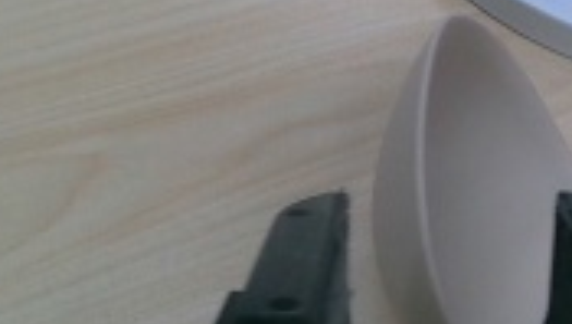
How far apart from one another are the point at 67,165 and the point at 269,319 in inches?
5.68

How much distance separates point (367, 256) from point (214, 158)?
52mm

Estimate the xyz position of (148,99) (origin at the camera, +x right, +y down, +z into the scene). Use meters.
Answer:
(-0.039, -0.018, 0.215)

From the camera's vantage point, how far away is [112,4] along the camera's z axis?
0.24m

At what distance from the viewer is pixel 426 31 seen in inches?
8.67

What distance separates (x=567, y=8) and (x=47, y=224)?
6.29 inches

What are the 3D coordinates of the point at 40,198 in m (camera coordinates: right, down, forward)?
(-0.065, 0.010, 0.201)

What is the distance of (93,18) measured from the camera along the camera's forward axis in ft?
0.77

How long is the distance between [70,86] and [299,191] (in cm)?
7.7

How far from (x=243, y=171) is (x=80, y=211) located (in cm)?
4.4

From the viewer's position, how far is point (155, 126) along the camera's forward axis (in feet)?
0.69

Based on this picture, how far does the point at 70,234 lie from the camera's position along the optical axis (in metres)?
0.19

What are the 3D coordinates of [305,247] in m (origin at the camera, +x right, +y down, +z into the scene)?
(0.003, 0.011, 0.089)

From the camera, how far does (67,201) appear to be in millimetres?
200

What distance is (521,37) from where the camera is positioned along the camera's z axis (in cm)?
21.5

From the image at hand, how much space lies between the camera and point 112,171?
0.20 m

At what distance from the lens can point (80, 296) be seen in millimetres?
185
